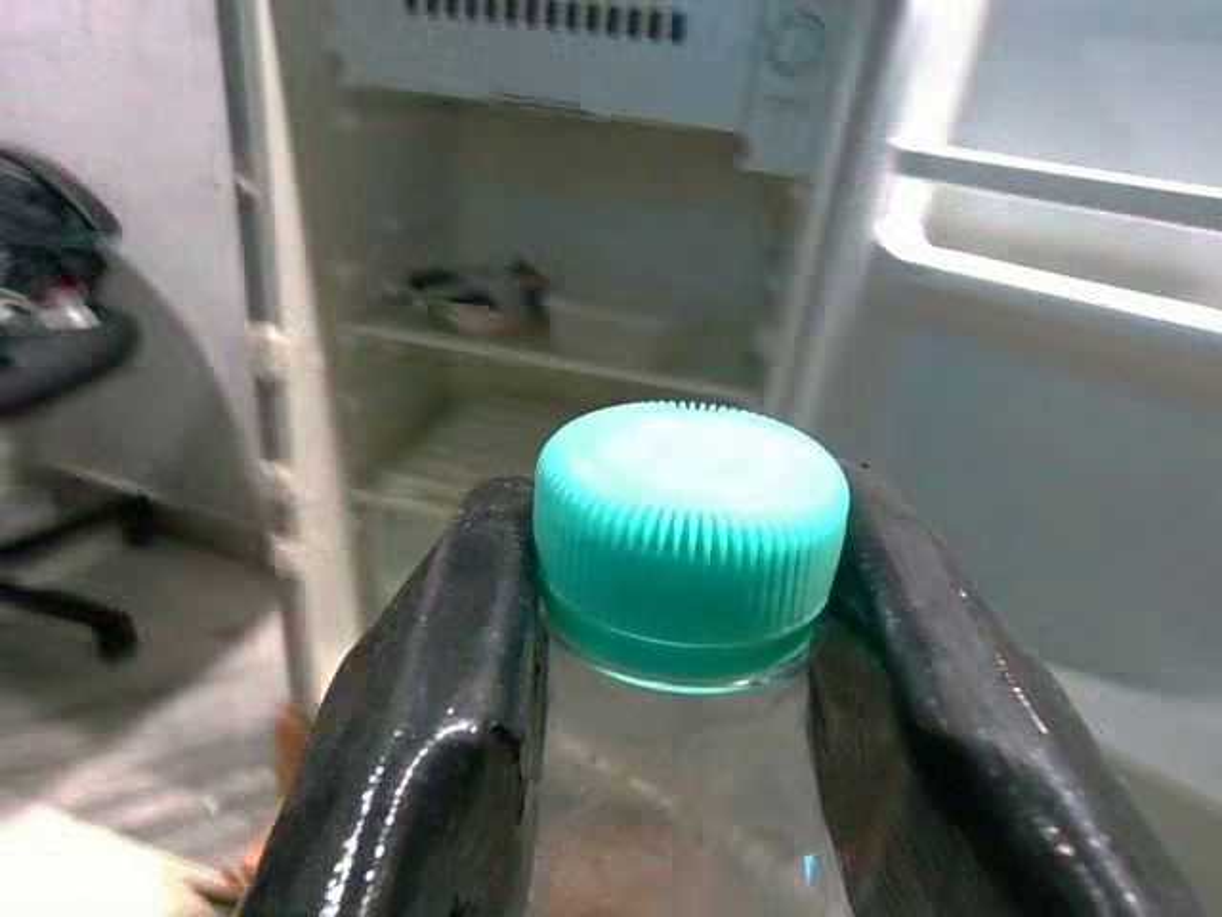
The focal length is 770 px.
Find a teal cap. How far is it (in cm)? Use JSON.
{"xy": [690, 520], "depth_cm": 6.5}
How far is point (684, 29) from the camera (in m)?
0.566
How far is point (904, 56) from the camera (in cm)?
36.1
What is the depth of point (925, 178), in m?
0.372
